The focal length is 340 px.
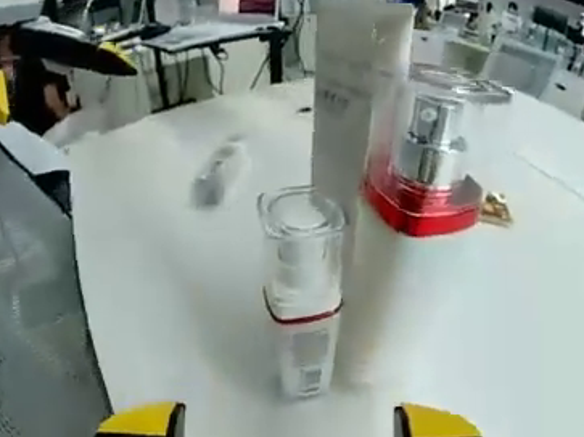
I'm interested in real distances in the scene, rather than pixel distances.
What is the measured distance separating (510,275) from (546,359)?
86mm

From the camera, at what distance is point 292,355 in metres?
0.138

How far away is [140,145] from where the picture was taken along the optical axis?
1.569ft

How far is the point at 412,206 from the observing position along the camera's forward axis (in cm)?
10.2

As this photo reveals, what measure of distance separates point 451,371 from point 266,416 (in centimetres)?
11.8

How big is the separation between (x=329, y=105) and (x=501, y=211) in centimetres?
27.5

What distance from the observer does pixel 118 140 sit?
506mm

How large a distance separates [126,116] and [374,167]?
6.254 ft

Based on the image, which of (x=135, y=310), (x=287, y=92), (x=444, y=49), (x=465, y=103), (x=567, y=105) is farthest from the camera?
(x=444, y=49)

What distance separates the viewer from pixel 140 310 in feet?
0.746

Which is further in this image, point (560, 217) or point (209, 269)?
point (560, 217)

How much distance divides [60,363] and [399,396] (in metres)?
0.237

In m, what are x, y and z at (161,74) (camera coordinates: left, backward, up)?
(0.691, -1.615, 0.786)

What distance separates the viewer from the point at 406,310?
0.422ft

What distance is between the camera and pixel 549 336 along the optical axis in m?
0.194

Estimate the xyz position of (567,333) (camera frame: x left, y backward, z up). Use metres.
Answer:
(-0.221, -0.193, -0.085)

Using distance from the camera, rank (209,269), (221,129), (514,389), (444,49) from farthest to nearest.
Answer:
(444,49), (221,129), (209,269), (514,389)

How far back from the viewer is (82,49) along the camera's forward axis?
0.242 meters

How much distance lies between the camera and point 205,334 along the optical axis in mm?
212

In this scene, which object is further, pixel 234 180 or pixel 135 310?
pixel 234 180

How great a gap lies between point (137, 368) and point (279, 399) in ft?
0.311

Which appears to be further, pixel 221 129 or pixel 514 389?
pixel 221 129

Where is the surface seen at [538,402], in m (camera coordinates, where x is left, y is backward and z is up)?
(-0.163, -0.154, -0.116)
